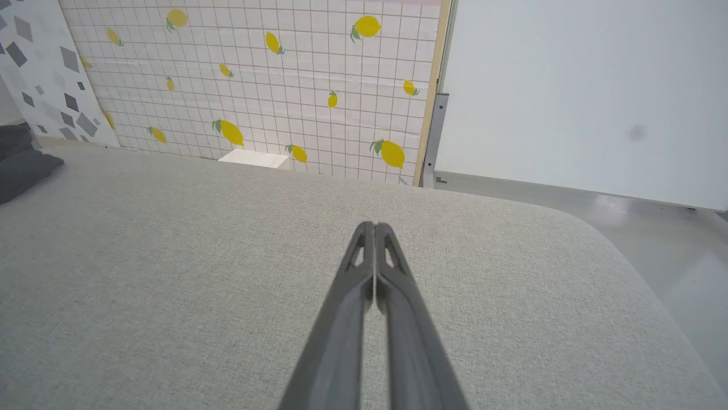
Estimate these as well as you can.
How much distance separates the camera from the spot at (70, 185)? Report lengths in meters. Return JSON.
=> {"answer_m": 0.392}
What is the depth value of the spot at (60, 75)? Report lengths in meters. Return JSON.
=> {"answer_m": 0.986}
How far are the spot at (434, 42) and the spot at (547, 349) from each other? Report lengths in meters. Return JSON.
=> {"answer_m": 0.705}
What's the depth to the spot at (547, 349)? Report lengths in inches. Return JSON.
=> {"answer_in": 9.2}
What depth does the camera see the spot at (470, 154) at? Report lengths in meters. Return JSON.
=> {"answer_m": 1.000}
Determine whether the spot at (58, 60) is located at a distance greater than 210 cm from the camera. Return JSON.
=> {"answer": false}
